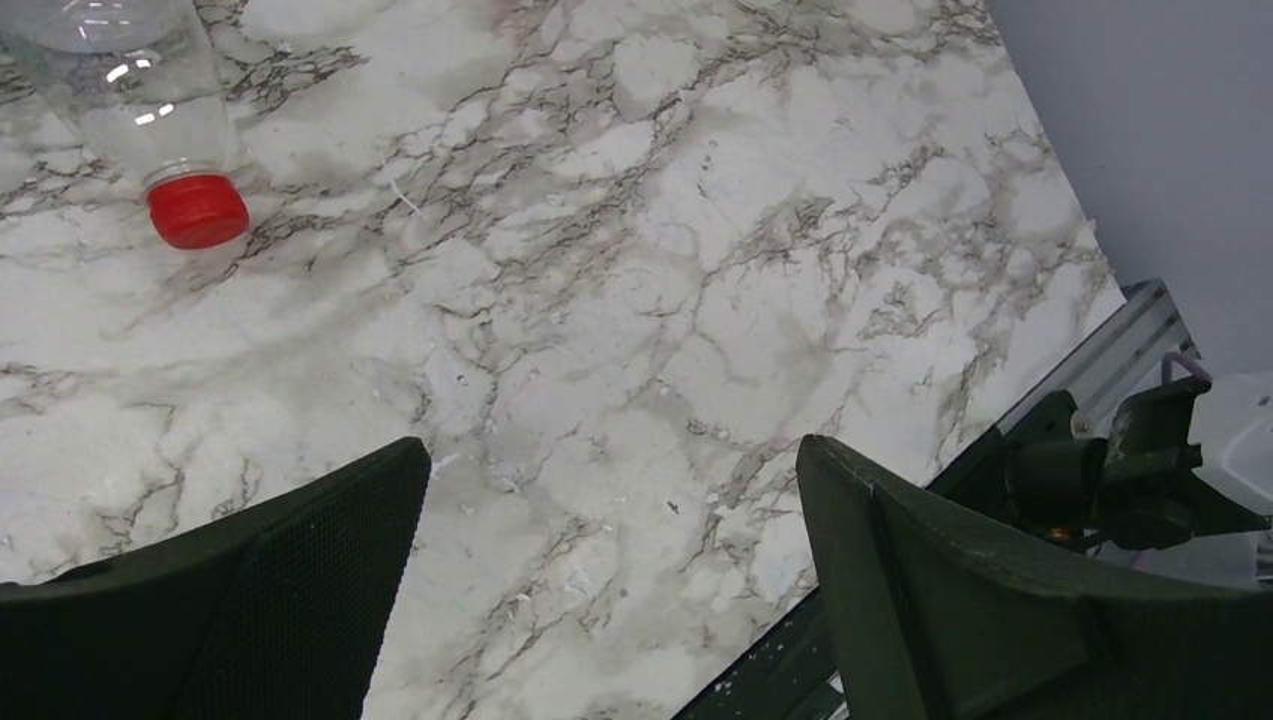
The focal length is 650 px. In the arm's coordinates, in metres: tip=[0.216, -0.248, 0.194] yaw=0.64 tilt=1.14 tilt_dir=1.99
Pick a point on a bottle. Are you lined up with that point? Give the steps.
Bottle: at (113, 56)
Where the gripper would land if lowered straight down: (458, 480)
Offset right in the image ~ -0.157 m
Offset up in the image ~ 0.179 m
Image right, in the arm's axes = (cos(yaw), sin(yaw)) = (cos(0.64), sin(0.64)) = (0.802, 0.597)
Image up, in the arm's axes = (-sin(yaw), cos(yaw)) = (-0.597, 0.802)
Move = offset right * image right + offset up * image up = -0.157 * (0.802, 0.597) + 0.179 * (-0.597, 0.802) = (-0.233, 0.050) m
Goal = tip + move = (0.216, -0.248) + (-0.233, 0.050) = (-0.017, -0.198) m
Distance to move = sqrt((-0.233)**2 + 0.050**2) = 0.238 m
Lined up (within 0.02 m)? 0.238 >= 0.02, so no
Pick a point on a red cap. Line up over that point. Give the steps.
Red cap: at (197, 203)
Where the gripper would land if lowered straight down: (458, 480)
Offset right in the image ~ -0.112 m
Offset up in the image ~ 0.101 m
Image right, in the arm's axes = (cos(yaw), sin(yaw)) = (cos(0.64), sin(0.64)) = (0.802, 0.597)
Image up, in the arm's axes = (-sin(yaw), cos(yaw)) = (-0.597, 0.802)
Move = offset right * image right + offset up * image up = -0.112 * (0.802, 0.597) + 0.101 * (-0.597, 0.802) = (-0.150, 0.014) m
Goal = tip + move = (0.216, -0.248) + (-0.150, 0.014) = (0.066, -0.234) m
Distance to move = sqrt((-0.150)**2 + 0.014**2) = 0.151 m
Already lined up (within 0.02 m)? 0.151 >= 0.02, so no
